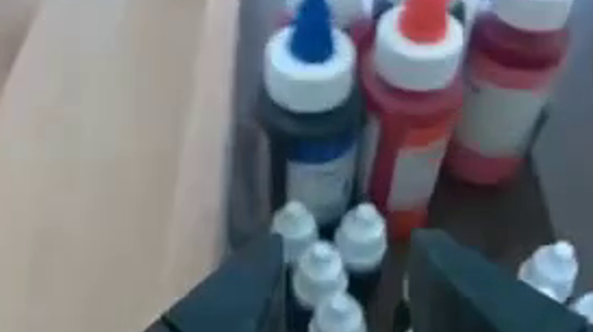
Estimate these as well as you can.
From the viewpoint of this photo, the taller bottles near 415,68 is 0.223 metres away.
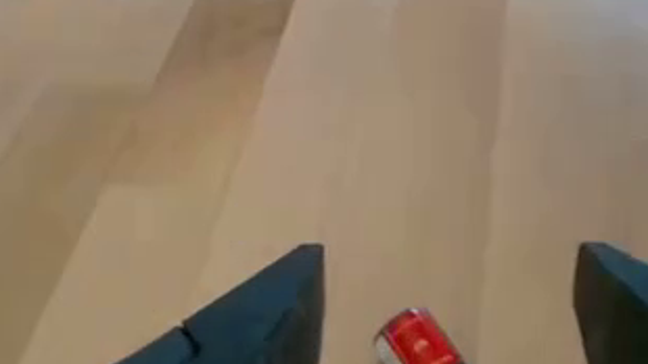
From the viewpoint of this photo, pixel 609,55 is 0.263 metres away.
